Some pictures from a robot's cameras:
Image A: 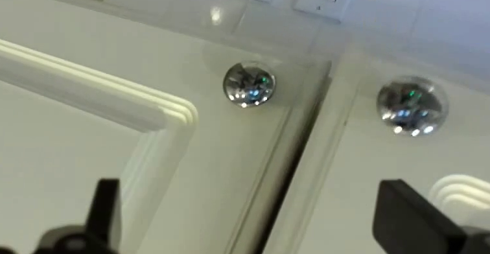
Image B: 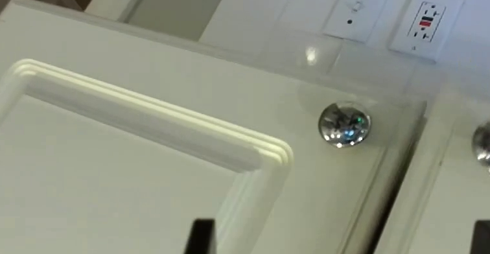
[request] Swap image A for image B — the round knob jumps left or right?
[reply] Right
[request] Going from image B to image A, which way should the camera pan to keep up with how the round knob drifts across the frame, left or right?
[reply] Left
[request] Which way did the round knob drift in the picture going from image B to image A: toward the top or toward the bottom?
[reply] Toward the top
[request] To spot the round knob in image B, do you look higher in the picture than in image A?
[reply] No
